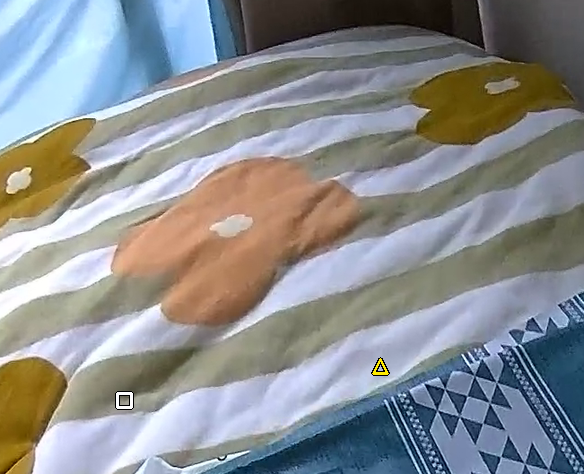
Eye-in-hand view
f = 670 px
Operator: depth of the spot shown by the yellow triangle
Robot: 57.5 cm
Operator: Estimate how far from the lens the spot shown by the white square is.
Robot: 62.7 cm
